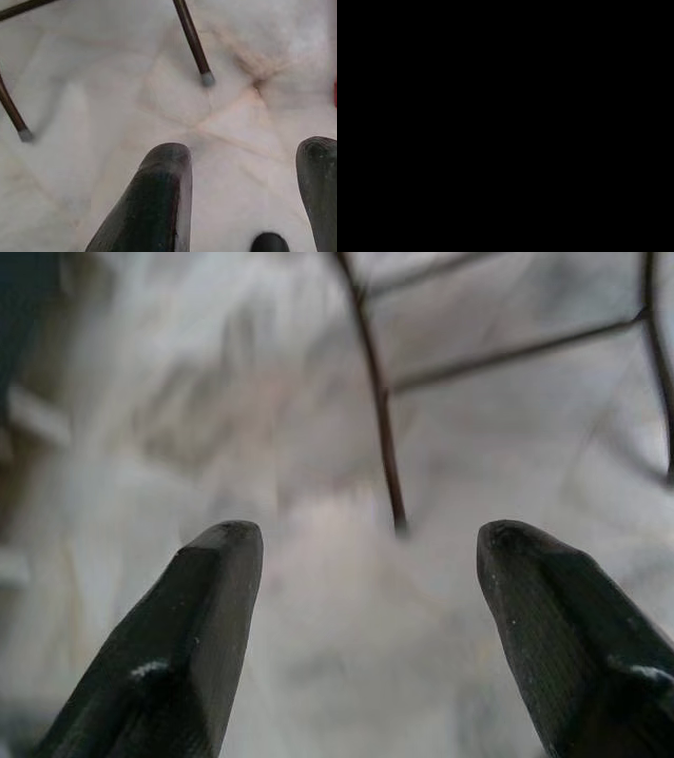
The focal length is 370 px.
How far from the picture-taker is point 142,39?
0.828 meters

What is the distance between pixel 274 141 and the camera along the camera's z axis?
67.4cm

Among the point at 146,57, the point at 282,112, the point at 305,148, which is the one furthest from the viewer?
the point at 146,57

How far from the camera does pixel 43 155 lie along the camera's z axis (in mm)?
830

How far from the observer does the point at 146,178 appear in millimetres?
72

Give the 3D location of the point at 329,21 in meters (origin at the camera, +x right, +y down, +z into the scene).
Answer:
(0.310, -0.203, 0.701)

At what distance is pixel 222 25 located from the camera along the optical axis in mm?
765

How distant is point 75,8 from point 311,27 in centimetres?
52.8

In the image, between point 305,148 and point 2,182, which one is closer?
point 305,148

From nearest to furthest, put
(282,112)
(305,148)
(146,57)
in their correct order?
(305,148)
(282,112)
(146,57)

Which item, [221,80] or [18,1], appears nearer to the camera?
[221,80]

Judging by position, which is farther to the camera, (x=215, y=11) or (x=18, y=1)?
(x=18, y=1)

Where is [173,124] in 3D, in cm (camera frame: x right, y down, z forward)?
(1.1, -0.3, 74.7)

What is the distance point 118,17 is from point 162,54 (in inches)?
5.83

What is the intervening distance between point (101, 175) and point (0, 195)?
9.55 inches

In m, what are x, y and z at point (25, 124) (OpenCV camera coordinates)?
(-0.315, -0.002, 0.862)

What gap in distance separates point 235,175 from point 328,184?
617mm

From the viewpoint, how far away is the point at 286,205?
25.10 inches

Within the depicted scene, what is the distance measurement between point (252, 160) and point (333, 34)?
29.0cm

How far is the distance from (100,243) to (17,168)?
0.845m

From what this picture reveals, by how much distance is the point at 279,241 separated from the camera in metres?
0.612

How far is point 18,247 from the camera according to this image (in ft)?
2.591

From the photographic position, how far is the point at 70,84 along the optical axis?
2.825 ft
